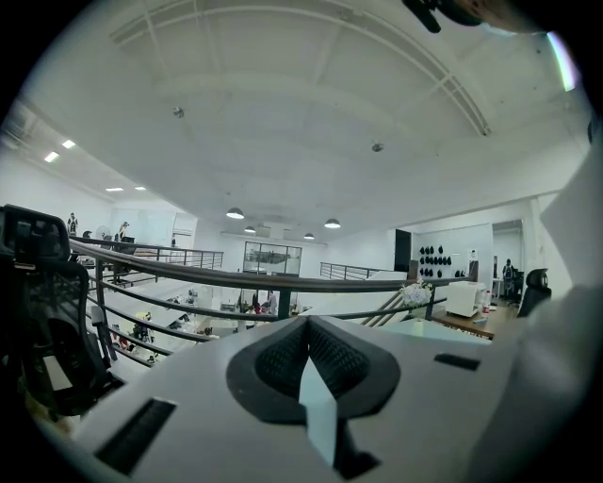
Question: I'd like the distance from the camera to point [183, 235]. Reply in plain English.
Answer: I'd estimate 4.75 meters.

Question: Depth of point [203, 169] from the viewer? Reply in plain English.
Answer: About 3.22 meters from the camera.

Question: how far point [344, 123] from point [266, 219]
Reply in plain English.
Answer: Roughly 5.46 meters.

